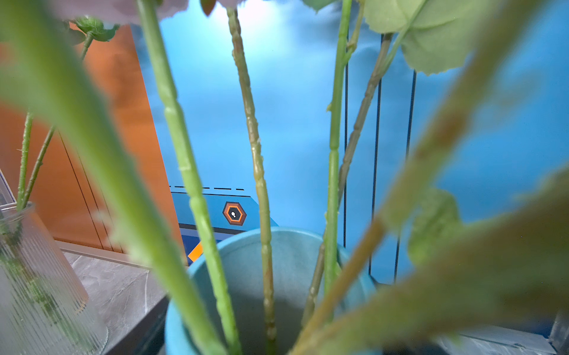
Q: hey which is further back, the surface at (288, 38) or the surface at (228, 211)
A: the surface at (228, 211)
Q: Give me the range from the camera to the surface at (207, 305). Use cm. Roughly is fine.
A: 8 cm
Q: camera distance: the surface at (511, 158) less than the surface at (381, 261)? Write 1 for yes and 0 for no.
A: 1
